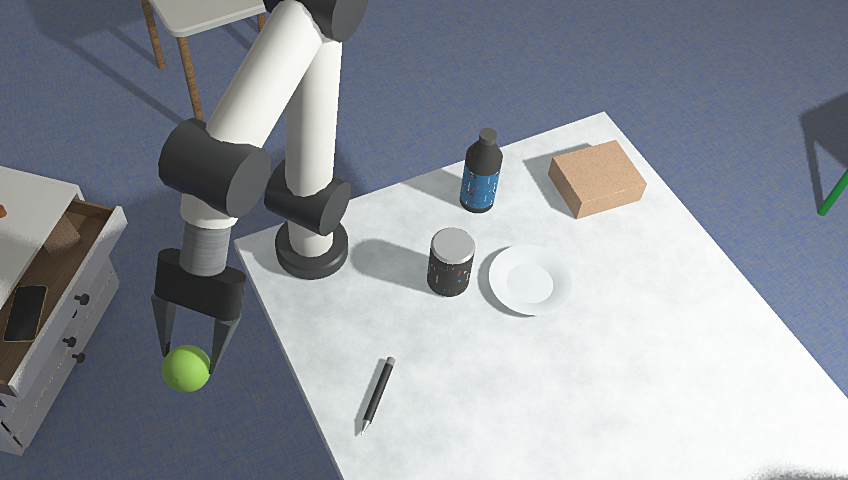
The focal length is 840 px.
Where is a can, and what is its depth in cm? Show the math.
Pixel: (450, 262)
Edge pixels: (429, 259), (471, 265)
Span in the image = sqrt((471 - 429)^2 + (265 - 259)^2) = 42 px
Real span ≈ 6.9 cm
Depth = focal length * real span / span in the image = 840 * 6.9 / 42 = 138.0 cm
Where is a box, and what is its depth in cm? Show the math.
Pixel: (596, 179)
Edge pixels: (558, 190), (635, 167)
Span in the image = sqrt((635 - 558)^2 + (190 - 167)^2) = 80 px
Real span ≈ 15.1 cm
Depth = focal length * real span / span in the image = 840 * 15.1 / 80 = 158.6 cm
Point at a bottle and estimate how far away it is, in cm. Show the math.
Pixel: (481, 173)
Edge pixels: (464, 167), (499, 173)
Span in the image = sqrt((499 - 464)^2 + (173 - 167)^2) = 36 px
Real span ≈ 6.2 cm
Depth = focal length * real span / span in the image = 840 * 6.2 / 36 = 144.7 cm
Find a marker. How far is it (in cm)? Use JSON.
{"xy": [378, 393], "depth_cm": 131.9}
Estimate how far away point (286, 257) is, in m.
1.435
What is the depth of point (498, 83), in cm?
296.4
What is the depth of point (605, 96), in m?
2.958
